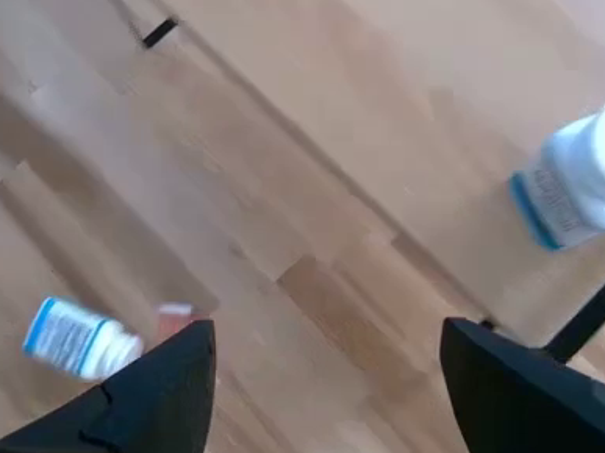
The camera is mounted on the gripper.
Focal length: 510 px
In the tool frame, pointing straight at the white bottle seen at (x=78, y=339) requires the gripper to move down.
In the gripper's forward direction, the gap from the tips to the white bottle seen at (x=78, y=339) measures 248 mm.
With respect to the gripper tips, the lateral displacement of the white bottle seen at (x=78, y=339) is 174 mm left.
